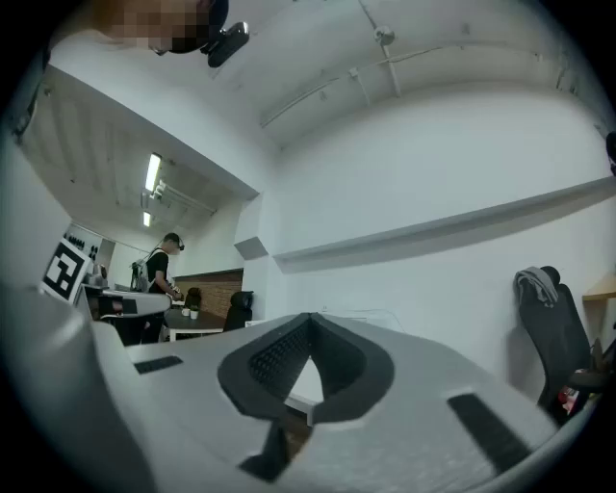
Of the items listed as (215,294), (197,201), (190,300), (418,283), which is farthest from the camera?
(197,201)

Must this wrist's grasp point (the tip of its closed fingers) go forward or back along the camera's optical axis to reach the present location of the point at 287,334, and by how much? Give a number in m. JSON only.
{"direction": "back", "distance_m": 0.027}

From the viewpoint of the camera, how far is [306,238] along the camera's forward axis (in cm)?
114.3

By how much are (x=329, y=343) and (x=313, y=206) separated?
1.190 meters

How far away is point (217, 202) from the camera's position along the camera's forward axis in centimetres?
311.4

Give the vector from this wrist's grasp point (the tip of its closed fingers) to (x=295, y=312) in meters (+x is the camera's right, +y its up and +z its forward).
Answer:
(-0.119, -0.545, 1.066)

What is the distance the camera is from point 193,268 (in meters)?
2.774

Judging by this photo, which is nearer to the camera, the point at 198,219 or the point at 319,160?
the point at 319,160

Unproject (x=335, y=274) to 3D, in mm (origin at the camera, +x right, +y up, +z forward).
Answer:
(197, -245, 1085)

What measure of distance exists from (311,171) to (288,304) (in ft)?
4.286

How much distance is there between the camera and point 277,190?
1614mm

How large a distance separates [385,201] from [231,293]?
83.61 inches

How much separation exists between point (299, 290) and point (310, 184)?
38.58 inches

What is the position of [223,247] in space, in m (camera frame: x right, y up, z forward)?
(-1.339, -0.079, 2.073)

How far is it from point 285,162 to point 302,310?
5.791 feet

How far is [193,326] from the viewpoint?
1064mm

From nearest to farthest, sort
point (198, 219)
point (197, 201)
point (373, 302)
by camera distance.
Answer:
point (373, 302)
point (197, 201)
point (198, 219)

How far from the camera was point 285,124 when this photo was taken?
5.290 ft

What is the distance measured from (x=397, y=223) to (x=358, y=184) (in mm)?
441

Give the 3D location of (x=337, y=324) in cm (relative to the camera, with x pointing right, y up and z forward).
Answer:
(1.8, -5.4, 8.9)

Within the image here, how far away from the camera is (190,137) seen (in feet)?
2.813

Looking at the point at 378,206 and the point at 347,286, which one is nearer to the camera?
the point at 378,206

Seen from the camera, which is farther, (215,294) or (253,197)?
(215,294)

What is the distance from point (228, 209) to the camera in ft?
8.171

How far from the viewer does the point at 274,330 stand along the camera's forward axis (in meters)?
0.080

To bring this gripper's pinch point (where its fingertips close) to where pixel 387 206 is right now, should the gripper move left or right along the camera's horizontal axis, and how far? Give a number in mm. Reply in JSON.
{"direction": "right", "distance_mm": 507}

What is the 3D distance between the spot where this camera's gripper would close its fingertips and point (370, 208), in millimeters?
957
